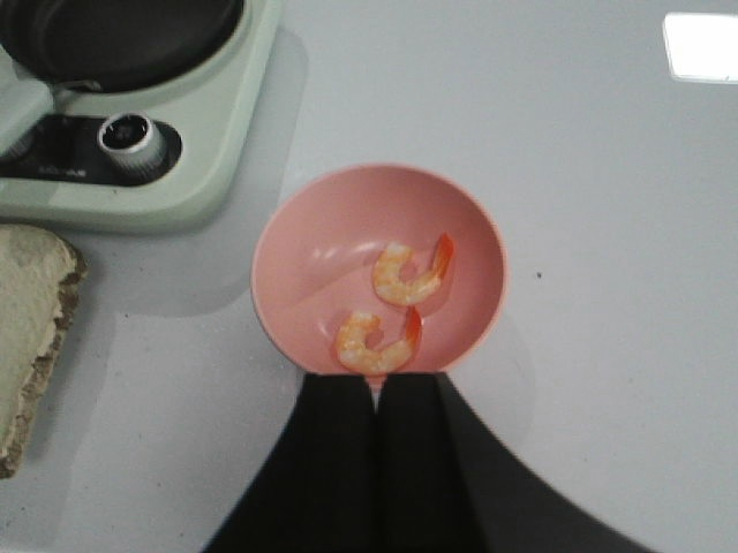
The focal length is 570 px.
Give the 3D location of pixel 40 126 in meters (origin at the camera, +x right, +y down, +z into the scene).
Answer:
(-0.200, -0.085, 0.353)

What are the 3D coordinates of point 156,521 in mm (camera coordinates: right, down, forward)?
(-111, 136, 303)

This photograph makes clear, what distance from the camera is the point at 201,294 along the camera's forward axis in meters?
0.363

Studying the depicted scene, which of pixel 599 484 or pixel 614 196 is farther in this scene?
pixel 614 196

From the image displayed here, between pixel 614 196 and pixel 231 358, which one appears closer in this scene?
pixel 231 358

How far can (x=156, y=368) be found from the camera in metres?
0.342

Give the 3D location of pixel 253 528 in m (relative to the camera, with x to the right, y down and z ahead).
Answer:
(-0.014, 0.033, 0.071)

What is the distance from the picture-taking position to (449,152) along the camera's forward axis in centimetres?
40.4

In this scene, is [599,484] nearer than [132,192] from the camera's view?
Yes

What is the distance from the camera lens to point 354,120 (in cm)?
42.2

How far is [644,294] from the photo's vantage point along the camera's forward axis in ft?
1.135

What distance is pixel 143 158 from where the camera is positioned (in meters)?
0.324

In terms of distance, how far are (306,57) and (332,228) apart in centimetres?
18.3

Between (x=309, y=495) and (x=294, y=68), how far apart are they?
41.9 centimetres

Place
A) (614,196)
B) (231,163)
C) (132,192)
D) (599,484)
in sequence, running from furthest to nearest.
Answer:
(614,196), (231,163), (132,192), (599,484)

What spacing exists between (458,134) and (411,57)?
0.086 metres

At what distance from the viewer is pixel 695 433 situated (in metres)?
0.308

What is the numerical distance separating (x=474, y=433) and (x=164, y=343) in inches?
11.60

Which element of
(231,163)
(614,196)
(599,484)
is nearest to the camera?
(599,484)

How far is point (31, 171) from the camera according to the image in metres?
0.338

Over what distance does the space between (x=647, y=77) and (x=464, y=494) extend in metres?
0.437

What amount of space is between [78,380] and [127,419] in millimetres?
42

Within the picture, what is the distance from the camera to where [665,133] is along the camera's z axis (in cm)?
40.2
